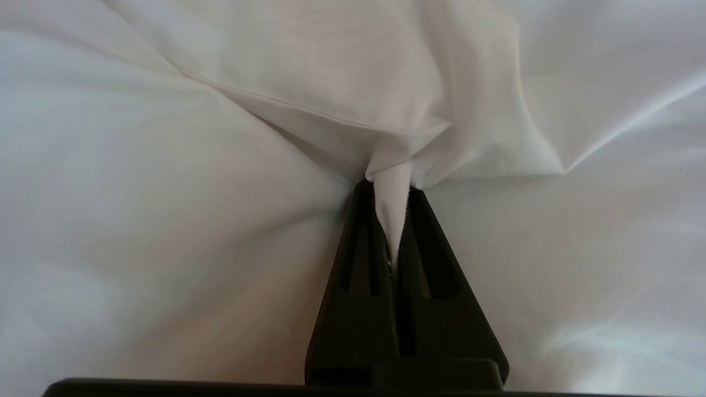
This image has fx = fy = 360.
Q1. depth of the surface at [309, 157]
In meters, please. Tell me briefly.
A1. Depth: 0.128 m.

Q2. The surface at [352, 171] is how far from the camera (meters)? Tell me briefly.
A2. The camera is 0.131 m from the surface at [352, 171].

Q3. What is the Euclidean distance between the surface at [309, 157] and the surface at [352, 171] (meters)? Tell me briefly.
A3. My estimate is 0.016 m.

